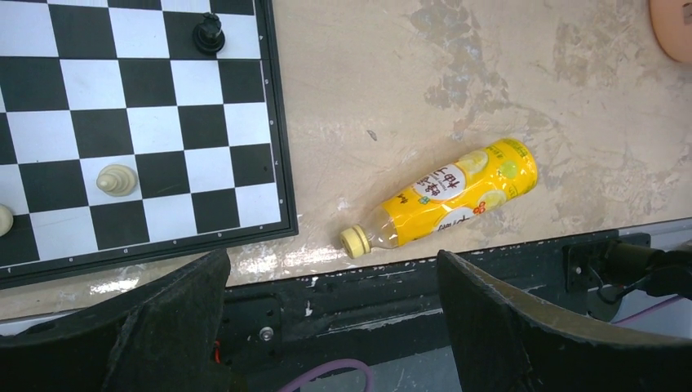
[request] Give me the range from the camera to the spot at [436, 22].
[reply] That's 388 mm.
[request] Give me the range from the camera to the spot at [128, 115].
[reply] That's 264 mm.
[request] Give me the range from the camera to the spot at [545, 340].
[reply] That's 71 mm.
[request] Give me the range from the camera to the spot at [482, 93].
[reply] That's 422 mm.
[request] Give me the range from the camera to the spot at [99, 109].
[reply] That's 256 mm.
[request] Give me the range from the camera to the spot at [650, 53].
[reply] That's 546 mm.
[request] What depth does the camera see the spot at [294, 57] at?
[reply] Maybe 331 mm.
